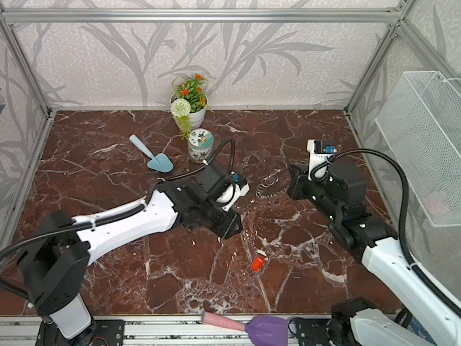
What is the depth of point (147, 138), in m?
1.16
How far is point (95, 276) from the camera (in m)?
0.84
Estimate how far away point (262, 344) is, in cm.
73.1
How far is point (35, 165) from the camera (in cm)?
110.6
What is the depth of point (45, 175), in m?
1.05
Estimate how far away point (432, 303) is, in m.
0.46
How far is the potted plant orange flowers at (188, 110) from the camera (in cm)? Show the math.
Actual size ~ 20.0 cm
Edges: (188, 81), (188, 139)
Apparent size = 139 - 81 = 58 px
Focal length ~ 320 px
Distance from the camera = focal length * actual size / apparent size = 320 * 20.0 / 58 = 110.3 cm
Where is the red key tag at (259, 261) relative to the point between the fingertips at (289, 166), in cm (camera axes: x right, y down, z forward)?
-6.3, 26.4, 5.2
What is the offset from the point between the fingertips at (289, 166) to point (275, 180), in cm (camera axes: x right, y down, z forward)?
-3.2, 4.0, 1.7
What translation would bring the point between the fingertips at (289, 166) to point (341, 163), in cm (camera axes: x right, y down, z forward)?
4.4, -2.1, -18.1
